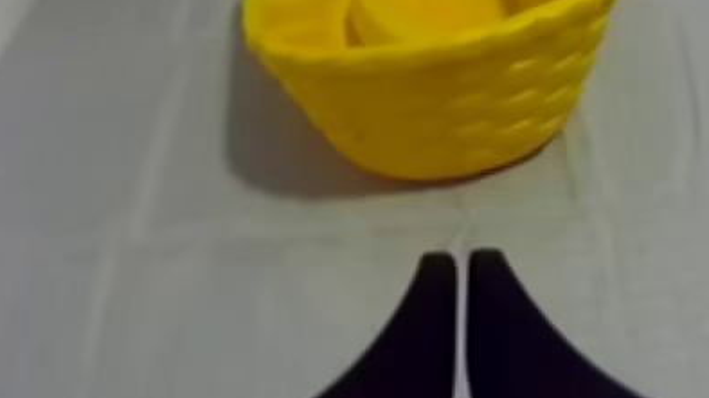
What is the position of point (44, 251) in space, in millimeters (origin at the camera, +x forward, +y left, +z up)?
(429, 207, -37)

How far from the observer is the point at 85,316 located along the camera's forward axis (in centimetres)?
39.1

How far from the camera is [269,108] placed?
463 mm

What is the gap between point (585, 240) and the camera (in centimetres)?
35.5

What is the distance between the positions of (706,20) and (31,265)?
1.618ft

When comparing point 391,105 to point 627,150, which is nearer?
point 391,105

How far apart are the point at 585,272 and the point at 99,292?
279mm

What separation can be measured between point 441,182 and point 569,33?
123 mm

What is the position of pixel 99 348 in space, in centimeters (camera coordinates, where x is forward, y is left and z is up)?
(37.5, 14.7, -8.6)

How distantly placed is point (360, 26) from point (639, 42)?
195 millimetres

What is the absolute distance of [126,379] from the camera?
1.181 feet

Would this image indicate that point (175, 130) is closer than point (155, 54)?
Yes

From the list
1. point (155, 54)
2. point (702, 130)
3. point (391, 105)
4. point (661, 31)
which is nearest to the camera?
point (391, 105)

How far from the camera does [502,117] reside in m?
0.349

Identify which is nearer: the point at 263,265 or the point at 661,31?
the point at 263,265

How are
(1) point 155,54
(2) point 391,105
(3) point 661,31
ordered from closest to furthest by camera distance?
(2) point 391,105
(3) point 661,31
(1) point 155,54

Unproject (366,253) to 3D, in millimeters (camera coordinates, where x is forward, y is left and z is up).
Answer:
(380, -6, -29)

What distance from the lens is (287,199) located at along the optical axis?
0.414 meters

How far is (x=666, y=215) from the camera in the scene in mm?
353

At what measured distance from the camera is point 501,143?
366mm

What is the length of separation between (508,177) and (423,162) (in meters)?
0.054

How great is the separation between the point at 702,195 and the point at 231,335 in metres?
0.270

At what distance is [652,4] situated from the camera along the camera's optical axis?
1.495 ft
